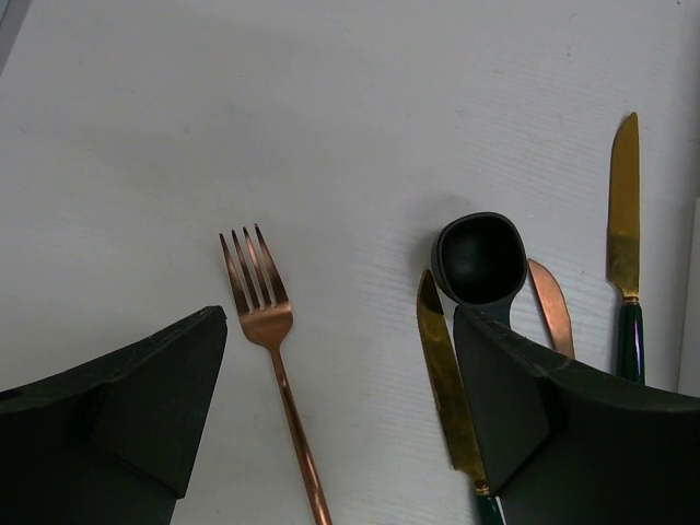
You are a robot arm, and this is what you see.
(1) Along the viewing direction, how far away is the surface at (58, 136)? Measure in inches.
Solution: It's about 9.0 in away.
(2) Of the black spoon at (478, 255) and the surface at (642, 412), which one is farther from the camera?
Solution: The black spoon at (478, 255) is farther.
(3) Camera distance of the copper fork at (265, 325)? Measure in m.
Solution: Close to 0.219 m.
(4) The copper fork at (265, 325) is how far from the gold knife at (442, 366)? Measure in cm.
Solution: They're about 9.5 cm apart.
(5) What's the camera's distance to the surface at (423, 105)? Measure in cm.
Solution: The camera is 24.8 cm from the surface at (423, 105).
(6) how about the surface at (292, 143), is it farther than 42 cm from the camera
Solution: nope
